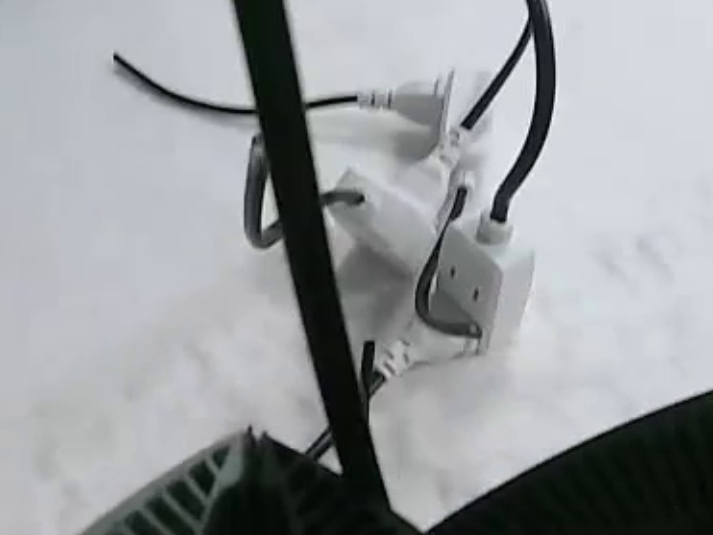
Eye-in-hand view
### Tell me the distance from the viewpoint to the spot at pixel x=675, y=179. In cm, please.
33.8 centimeters

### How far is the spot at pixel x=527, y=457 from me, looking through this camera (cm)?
27.5 centimeters

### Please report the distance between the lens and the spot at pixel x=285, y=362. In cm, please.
29.9 centimeters

